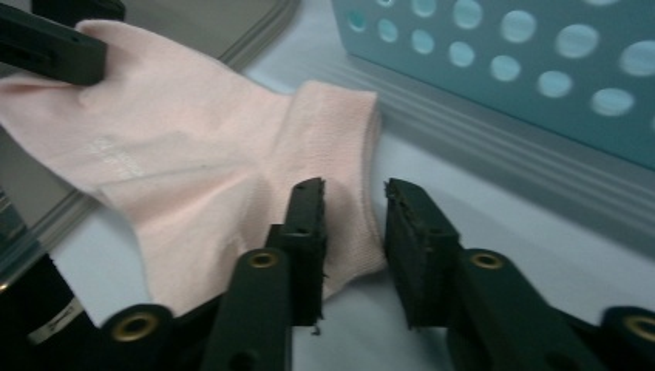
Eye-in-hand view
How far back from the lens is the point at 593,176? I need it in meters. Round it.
0.11 m.
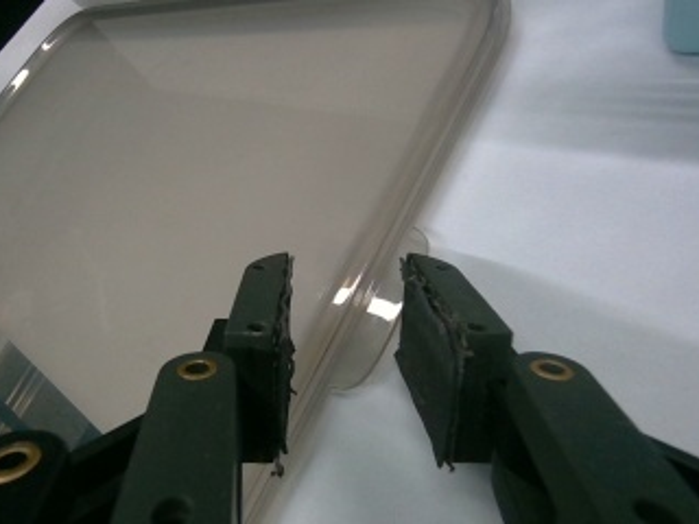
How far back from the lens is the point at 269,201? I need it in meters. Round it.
0.15 m.
